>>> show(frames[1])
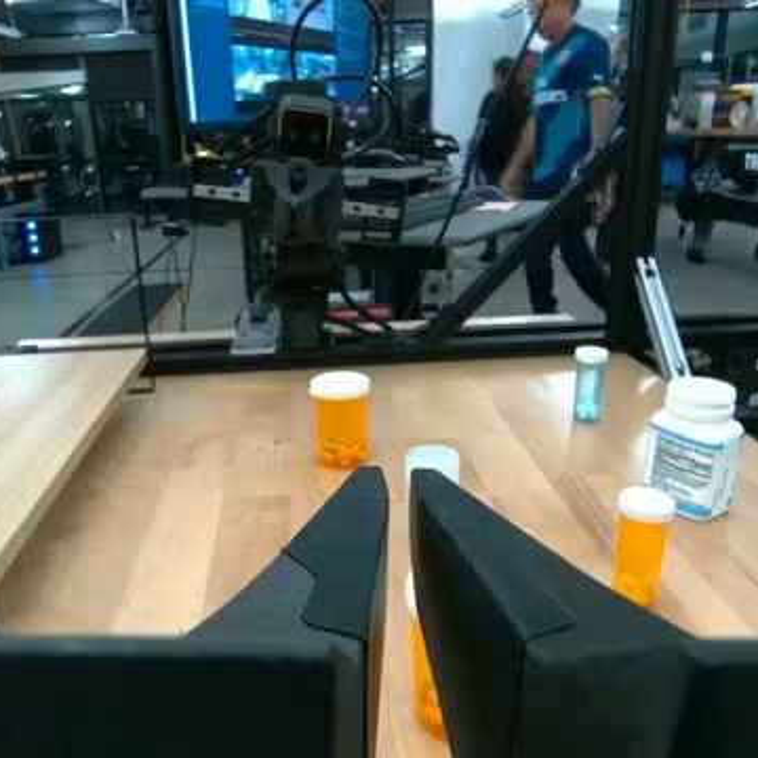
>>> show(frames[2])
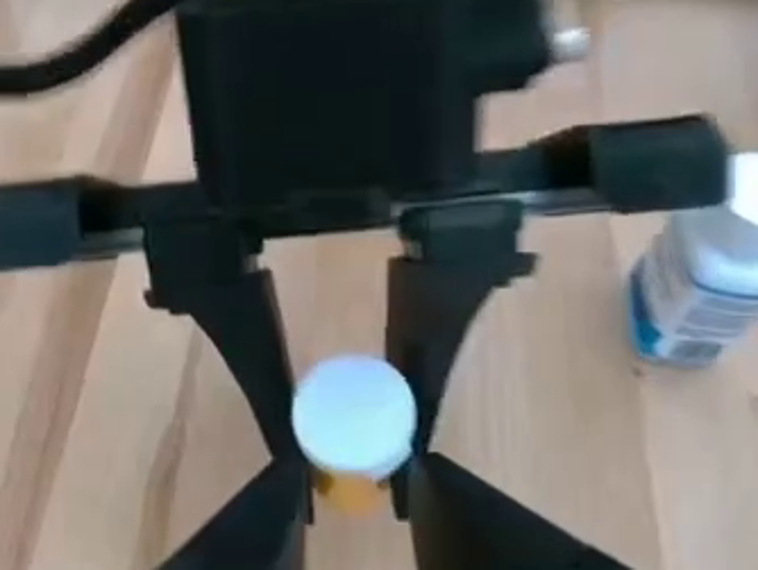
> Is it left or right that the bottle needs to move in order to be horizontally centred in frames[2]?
Left.
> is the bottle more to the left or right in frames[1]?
Right.
